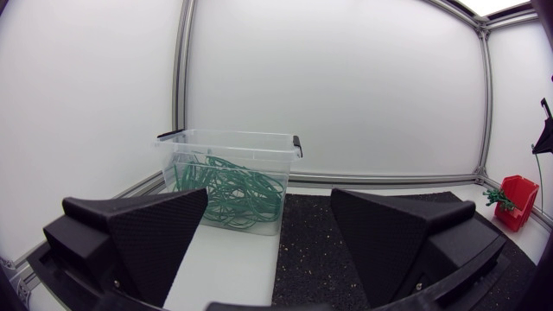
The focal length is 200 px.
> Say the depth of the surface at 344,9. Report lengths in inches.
20.3 inches, roughly.
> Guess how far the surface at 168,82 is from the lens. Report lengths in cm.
Roughly 55.9 centimeters from the viewpoint.
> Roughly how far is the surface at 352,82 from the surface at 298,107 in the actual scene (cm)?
Best guess: 19.5 centimeters.
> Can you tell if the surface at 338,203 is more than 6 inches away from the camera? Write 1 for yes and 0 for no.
0
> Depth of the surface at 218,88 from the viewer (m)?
Somewhere near 0.620 meters.
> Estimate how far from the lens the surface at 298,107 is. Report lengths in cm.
The camera is 60.2 centimeters from the surface at 298,107.
